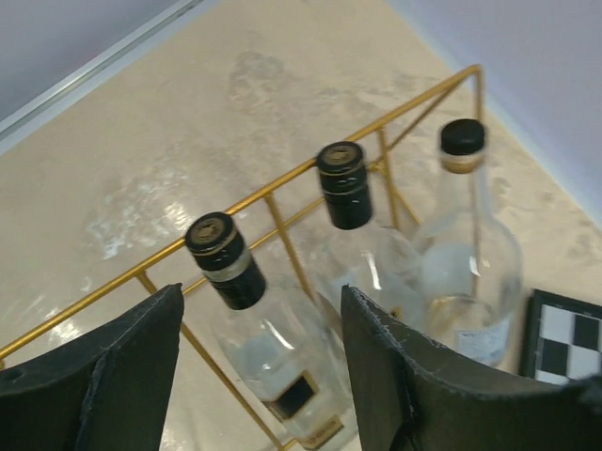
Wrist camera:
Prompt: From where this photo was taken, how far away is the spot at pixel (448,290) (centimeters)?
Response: 31.7

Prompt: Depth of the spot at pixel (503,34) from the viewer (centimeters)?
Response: 47.1

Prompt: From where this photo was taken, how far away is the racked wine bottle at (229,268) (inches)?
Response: 8.3

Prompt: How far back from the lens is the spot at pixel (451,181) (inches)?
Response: 10.9

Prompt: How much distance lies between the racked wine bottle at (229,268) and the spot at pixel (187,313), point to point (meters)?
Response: 0.225

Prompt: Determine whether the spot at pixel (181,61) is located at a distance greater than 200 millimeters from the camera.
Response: yes

